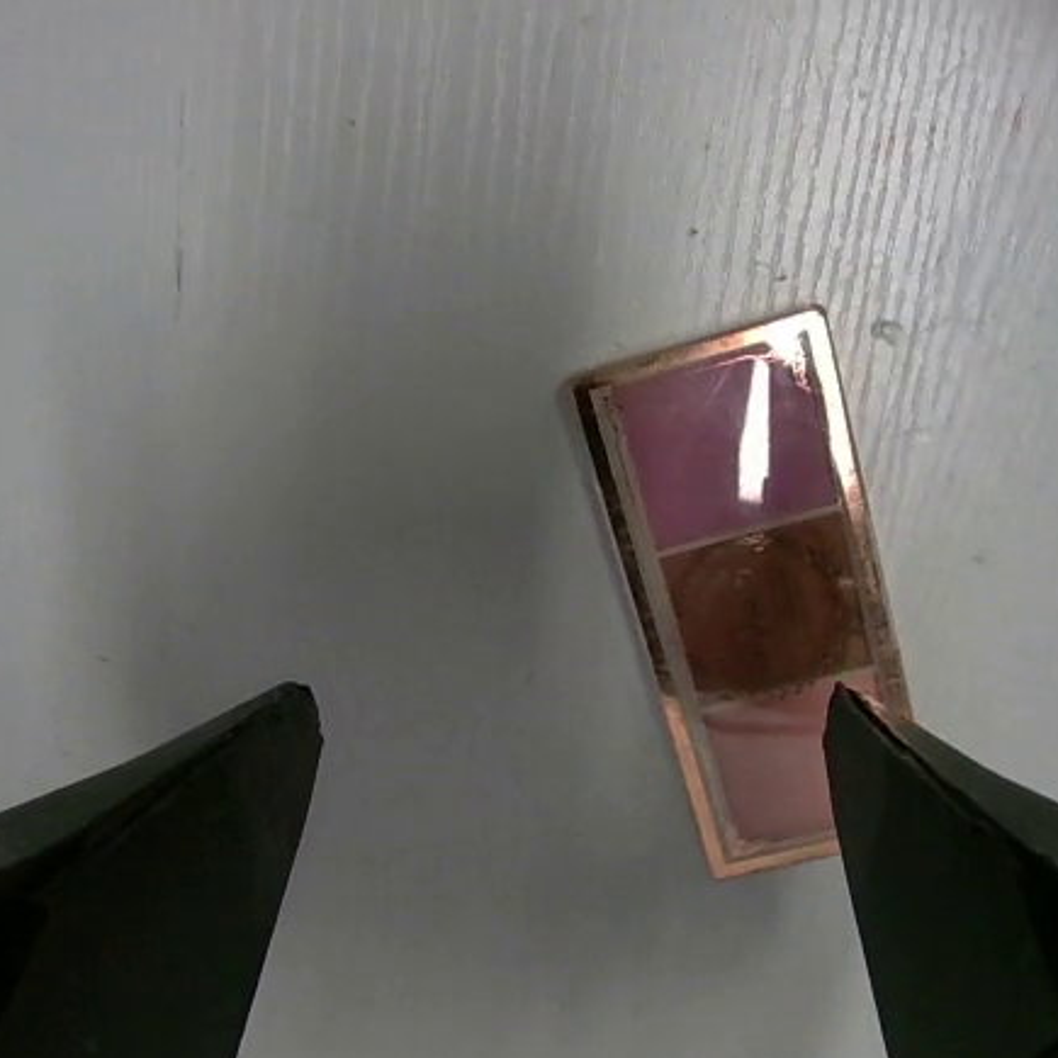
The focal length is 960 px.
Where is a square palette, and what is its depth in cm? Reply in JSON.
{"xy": [718, 439], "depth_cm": 17.4}
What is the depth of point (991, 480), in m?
0.18
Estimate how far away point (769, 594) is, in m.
0.18
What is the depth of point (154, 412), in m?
0.18
